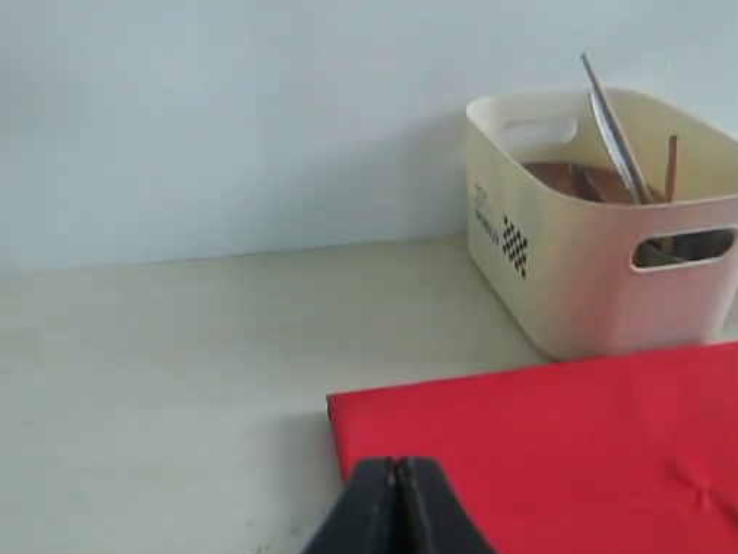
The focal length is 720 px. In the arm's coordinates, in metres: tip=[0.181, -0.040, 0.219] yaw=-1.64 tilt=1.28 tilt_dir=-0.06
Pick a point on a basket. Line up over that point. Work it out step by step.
Basket: at (557, 255)
Going straight down, the gripper lands: below the image
Error right in the image ≈ 0.109 m
Error up in the image ≈ 0.345 m
Image right, in the arm's axes = (cos(yaw), sin(yaw)) = (cos(-1.64), sin(-1.64)) = (-0.069, -0.998)
Image up, in the arm's axes = (-sin(yaw), cos(yaw)) = (0.998, -0.069)
Move = error right × image right + error up × image up = 0.109 × (-0.069, -0.998) + 0.345 × (0.998, -0.069) = (0.337, -0.133) m
Target = tip + move = (0.181, -0.040) + (0.337, -0.133) = (0.518, -0.173) m
Distance to move = √(0.337² + (-0.133)²) = 0.362 m
Lined up before the move (within 0.02 m)? 0.362 ≥ 0.02, so no
